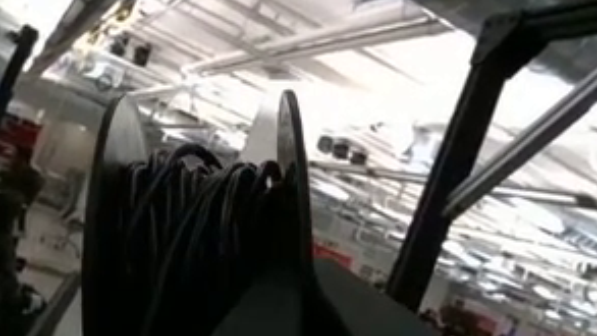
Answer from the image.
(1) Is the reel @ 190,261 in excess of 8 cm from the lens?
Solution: yes
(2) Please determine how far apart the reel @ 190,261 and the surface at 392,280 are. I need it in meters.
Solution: 0.659 m
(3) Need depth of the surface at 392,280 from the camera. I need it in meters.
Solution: 0.753 m
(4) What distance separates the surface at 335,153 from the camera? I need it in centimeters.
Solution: 526.0 cm
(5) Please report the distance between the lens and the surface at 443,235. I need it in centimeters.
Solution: 75.2 cm
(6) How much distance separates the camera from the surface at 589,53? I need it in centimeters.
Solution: 320.5 cm
